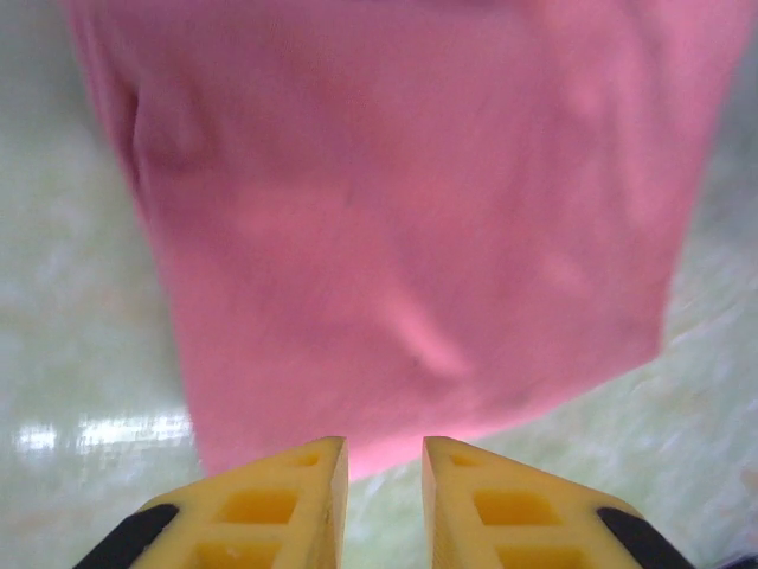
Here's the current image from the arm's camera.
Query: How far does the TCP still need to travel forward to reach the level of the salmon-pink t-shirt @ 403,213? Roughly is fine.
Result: About 12 centimetres.
